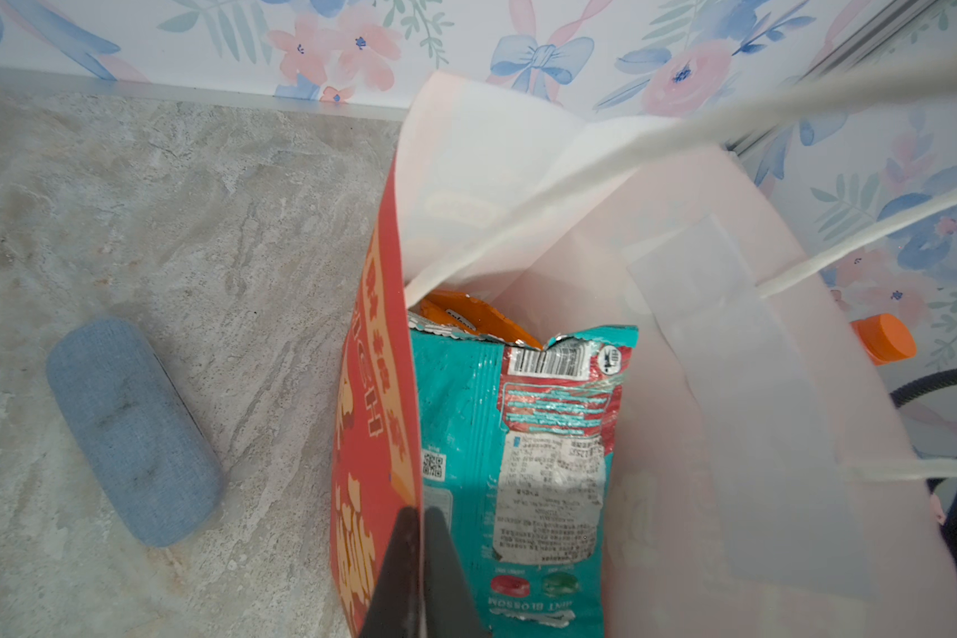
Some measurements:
- Which one is farther, camera-wise: the teal packet located at x=518, y=408 or the blue fabric case located at x=145, y=448?
= blue fabric case
- how long the blue fabric case located at x=145, y=448 is? In centimetres, please. Number only.
= 15.7
